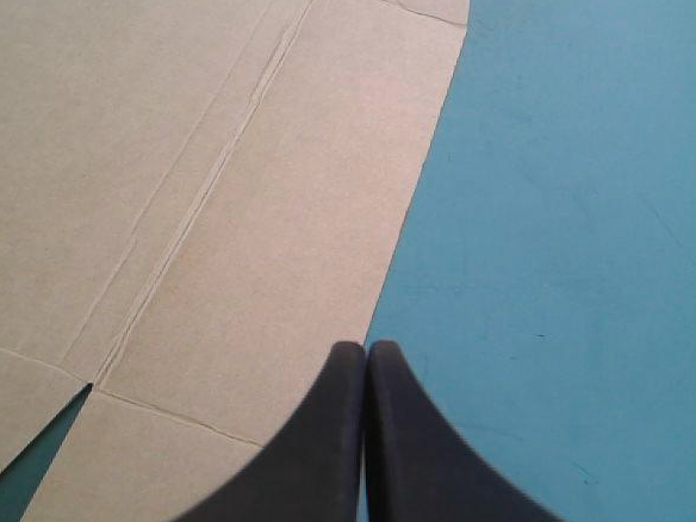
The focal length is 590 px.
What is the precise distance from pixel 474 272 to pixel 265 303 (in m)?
0.104

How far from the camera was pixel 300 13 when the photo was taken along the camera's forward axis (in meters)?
0.358

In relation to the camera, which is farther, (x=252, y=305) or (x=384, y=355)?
(x=252, y=305)

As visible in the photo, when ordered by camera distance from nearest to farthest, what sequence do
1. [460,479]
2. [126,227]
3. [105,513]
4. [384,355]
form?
[460,479] < [384,355] < [105,513] < [126,227]

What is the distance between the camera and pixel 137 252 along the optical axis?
27.6 centimetres

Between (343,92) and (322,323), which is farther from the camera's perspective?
(343,92)

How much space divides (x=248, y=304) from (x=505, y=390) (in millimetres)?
122

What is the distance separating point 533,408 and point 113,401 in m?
0.178

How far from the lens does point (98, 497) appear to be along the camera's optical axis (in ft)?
0.757

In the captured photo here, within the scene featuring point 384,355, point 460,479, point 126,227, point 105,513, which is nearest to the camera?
point 460,479

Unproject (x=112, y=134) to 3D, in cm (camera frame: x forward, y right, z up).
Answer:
(30.3, -12.1, 6.5)

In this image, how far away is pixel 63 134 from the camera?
300 mm

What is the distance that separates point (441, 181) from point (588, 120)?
0.346ft

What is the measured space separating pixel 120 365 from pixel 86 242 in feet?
0.204

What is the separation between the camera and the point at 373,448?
9.6 cm

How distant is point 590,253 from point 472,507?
26.3cm

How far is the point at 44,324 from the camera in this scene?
0.257m

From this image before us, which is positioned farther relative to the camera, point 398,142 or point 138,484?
point 398,142

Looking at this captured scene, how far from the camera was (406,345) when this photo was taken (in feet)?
0.888

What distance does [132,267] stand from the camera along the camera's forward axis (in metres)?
0.273

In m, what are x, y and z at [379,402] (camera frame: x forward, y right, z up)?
(0.095, 0.005, -0.022)

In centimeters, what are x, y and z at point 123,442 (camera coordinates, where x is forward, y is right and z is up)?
(24.0, -8.8, -7.1)

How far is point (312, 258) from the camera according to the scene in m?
0.285
